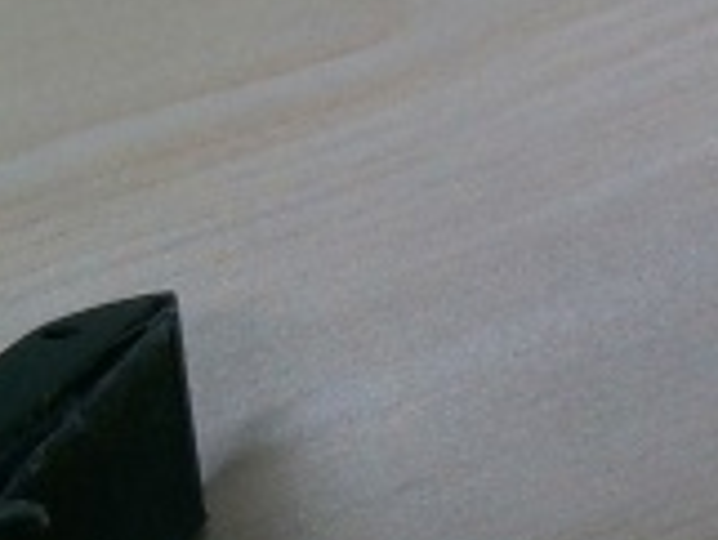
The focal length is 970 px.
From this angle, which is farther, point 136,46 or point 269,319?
point 136,46

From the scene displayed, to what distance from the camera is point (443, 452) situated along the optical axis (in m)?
0.10

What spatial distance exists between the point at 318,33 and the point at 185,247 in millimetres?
34

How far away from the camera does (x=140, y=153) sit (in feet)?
0.42

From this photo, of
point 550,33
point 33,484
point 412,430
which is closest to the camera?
point 33,484

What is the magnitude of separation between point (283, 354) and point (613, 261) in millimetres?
39

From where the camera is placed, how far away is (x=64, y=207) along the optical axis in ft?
0.42

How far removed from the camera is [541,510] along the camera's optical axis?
0.10m

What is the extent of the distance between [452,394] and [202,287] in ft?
0.11

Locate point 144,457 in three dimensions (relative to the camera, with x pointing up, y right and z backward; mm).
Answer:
(-15, -17, -84)

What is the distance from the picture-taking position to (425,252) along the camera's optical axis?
0.378 feet

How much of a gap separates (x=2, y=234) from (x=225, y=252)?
2.7cm

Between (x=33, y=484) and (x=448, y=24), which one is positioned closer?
(x=33, y=484)

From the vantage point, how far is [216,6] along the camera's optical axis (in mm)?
138

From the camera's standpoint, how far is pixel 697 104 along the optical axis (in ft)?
0.38

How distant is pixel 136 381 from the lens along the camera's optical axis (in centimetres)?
8.3

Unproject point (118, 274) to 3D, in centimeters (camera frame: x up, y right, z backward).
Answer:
(-0.1, -2.7, -12.2)

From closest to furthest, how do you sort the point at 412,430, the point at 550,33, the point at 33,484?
the point at 33,484 → the point at 412,430 → the point at 550,33

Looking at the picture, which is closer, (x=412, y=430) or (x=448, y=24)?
(x=412, y=430)

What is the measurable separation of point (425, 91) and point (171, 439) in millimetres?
58

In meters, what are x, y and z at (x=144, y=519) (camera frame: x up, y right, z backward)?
(-0.020, -0.017, -0.085)

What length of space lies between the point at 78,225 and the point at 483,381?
53 millimetres

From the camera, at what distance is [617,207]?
11.3 cm
